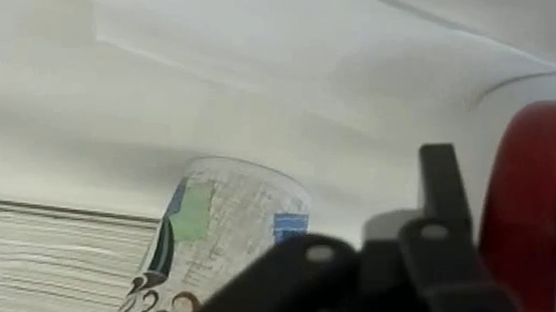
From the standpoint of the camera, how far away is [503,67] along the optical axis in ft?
0.709

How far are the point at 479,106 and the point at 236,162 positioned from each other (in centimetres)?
13.6

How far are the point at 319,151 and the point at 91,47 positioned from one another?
9.4cm

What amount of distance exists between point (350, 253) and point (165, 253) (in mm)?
222

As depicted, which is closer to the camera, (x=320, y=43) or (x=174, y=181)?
(x=320, y=43)

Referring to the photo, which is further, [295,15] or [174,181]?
[174,181]

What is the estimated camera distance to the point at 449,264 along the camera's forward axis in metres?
0.117

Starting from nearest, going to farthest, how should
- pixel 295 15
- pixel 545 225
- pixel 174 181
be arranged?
pixel 545 225
pixel 295 15
pixel 174 181

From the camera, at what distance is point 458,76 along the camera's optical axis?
8.98 inches

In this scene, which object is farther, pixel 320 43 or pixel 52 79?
pixel 52 79

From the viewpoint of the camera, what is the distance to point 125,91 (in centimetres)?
30.8

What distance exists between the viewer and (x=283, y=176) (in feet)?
1.147

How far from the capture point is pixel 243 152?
1.104 feet

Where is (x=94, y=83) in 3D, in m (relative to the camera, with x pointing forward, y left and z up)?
(0.309, 0.069, 0.028)

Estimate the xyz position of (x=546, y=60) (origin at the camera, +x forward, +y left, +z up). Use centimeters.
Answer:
(20.8, -7.4, 2.6)

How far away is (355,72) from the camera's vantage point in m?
0.243

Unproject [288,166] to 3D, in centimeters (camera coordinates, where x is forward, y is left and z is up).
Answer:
(33.8, -0.5, -0.4)

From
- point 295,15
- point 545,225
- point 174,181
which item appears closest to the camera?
point 545,225

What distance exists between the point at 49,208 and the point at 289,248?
42.1 centimetres

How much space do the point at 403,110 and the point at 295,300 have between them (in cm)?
15.8

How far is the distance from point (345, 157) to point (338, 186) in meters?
0.036

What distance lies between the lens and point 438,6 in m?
0.200

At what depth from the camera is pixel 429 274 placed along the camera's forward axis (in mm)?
113
